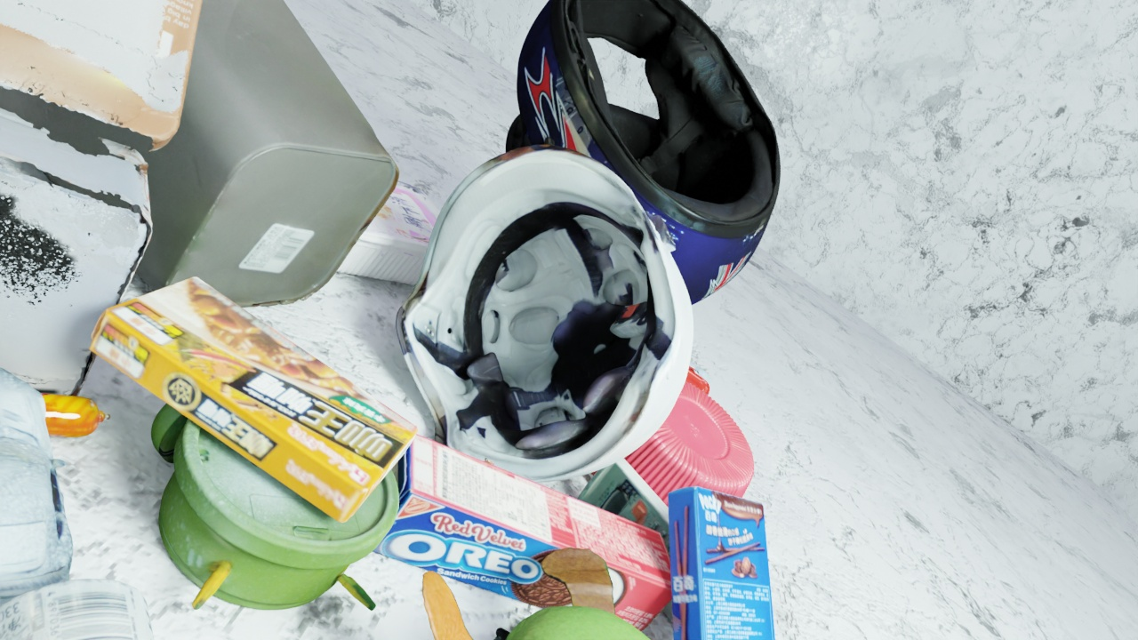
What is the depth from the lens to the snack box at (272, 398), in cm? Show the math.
Opposite edges: (114, 305), (378, 485)
Real span across the line of sight ≈ 16.7 cm
Span in pixels = √((378 - 114)² + (485 - 305)²) = 320 px
Focal length ≈ 820 px
Distance from the camera = focal length × real span / span in pixels = 820 × 16.7 / 320 = 42.8 cm
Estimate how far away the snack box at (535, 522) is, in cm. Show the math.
Opposite edges: (400, 495), (670, 587)
Real span across the line of sight ≈ 18.6 cm
Span in pixels = √((670 - 400)² + (587 - 495)²) = 285 px
Distance from the camera = focal length × real span / span in pixels = 820 × 18.6 / 285 = 53.5 cm
